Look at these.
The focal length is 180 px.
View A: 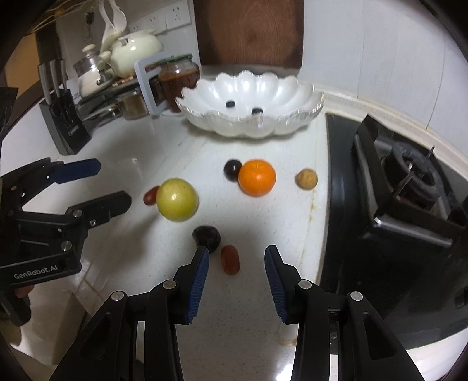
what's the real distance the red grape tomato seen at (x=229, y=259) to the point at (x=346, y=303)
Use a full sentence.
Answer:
distance from the red grape tomato seen at (x=229, y=259) to the point at (x=346, y=303) is roughly 11.5 cm
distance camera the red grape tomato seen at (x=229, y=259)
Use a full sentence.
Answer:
The estimated depth of the red grape tomato seen at (x=229, y=259) from the camera is 16.2 cm.
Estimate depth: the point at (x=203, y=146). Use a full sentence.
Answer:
From the viewpoint of this photo, the point at (x=203, y=146) is 29.4 cm away.
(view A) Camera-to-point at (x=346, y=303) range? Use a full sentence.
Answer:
The camera is separated from the point at (x=346, y=303) by 6.2 cm.
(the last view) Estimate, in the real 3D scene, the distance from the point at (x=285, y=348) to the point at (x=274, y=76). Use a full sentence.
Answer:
The real-world distance between the point at (x=285, y=348) and the point at (x=274, y=76) is approximately 51.1 cm.
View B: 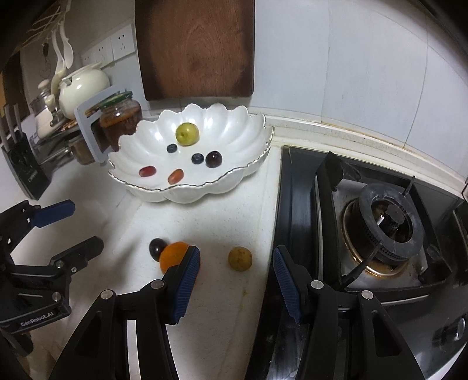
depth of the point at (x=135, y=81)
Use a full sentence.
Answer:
The picture puts the point at (x=135, y=81) at a depth of 34.9 cm.
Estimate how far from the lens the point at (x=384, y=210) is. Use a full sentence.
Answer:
The distance between the lens and the point at (x=384, y=210) is 17.9 cm.
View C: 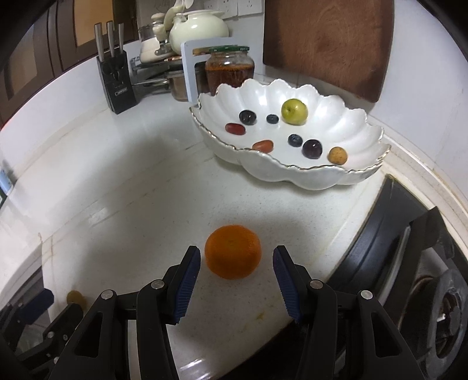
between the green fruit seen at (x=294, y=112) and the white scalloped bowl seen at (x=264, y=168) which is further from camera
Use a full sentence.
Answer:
Of the green fruit seen at (x=294, y=112) and the white scalloped bowl seen at (x=264, y=168), the more remote from the camera is the green fruit.
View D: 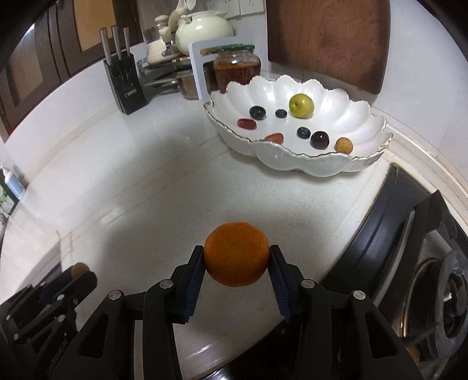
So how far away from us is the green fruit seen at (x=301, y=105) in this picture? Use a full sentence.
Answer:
The distance between the lens and the green fruit seen at (x=301, y=105) is 27.1 cm.
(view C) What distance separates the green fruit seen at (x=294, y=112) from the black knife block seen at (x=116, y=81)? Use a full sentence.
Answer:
The distance separating the green fruit seen at (x=294, y=112) and the black knife block seen at (x=116, y=81) is roughly 52.4 cm.
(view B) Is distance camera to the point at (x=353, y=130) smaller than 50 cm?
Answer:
yes
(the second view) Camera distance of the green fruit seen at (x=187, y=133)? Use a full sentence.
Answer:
Measured from the camera, the green fruit seen at (x=187, y=133) is 32.5 cm away.
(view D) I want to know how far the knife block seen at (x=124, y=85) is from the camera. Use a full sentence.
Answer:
The knife block seen at (x=124, y=85) sits 40.2 cm from the camera.
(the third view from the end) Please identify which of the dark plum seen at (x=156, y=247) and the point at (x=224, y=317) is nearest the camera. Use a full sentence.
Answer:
Between the point at (x=224, y=317) and the dark plum seen at (x=156, y=247), the nearer to the camera turns out to be the point at (x=224, y=317).
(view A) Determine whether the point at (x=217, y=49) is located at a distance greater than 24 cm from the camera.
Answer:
yes
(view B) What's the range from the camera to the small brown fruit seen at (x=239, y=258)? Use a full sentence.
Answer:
The small brown fruit seen at (x=239, y=258) sits 17.8 cm from the camera.
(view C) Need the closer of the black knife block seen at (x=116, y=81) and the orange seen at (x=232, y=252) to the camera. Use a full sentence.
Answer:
Between the orange seen at (x=232, y=252) and the black knife block seen at (x=116, y=81), the nearer to the camera turns out to be the orange.
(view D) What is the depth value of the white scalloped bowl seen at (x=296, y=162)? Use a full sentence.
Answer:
From the lens, the white scalloped bowl seen at (x=296, y=162) is about 16.5 cm away.
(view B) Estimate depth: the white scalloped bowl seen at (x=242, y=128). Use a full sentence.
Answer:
The distance from the camera to the white scalloped bowl seen at (x=242, y=128) is 34.4 cm.
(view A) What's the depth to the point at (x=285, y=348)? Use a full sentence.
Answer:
The point at (x=285, y=348) appears at a camera distance of 11.5 cm.
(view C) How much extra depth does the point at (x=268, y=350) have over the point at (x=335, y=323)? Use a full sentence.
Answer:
With the point at (x=335, y=323) set to zero depth, the point at (x=268, y=350) sits at 5.1 cm.
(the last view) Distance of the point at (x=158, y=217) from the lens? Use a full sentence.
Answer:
Measured from the camera, the point at (x=158, y=217) is 20.0 cm away.
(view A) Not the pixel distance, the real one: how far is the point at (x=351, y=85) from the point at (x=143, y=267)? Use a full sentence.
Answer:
A string stretched from the point at (x=351, y=85) to the point at (x=143, y=267) would measure 54.9 cm.
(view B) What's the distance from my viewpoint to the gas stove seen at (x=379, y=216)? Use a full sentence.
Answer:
By my estimate, the gas stove seen at (x=379, y=216) is 17.3 cm from the camera.
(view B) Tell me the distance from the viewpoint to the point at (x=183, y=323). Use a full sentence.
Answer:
The point at (x=183, y=323) has a depth from the camera of 14.8 cm.
